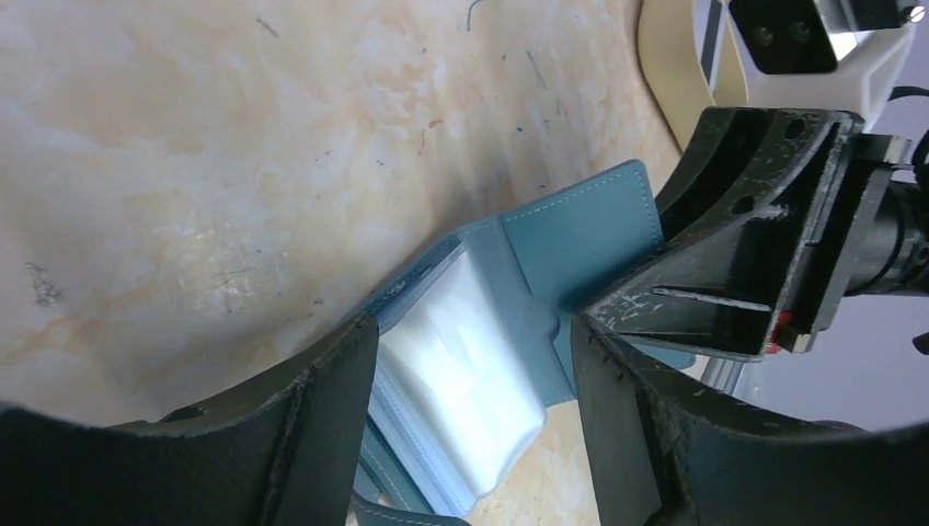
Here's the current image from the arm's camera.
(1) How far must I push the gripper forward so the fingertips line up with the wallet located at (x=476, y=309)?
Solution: Estimated 1.1 in.
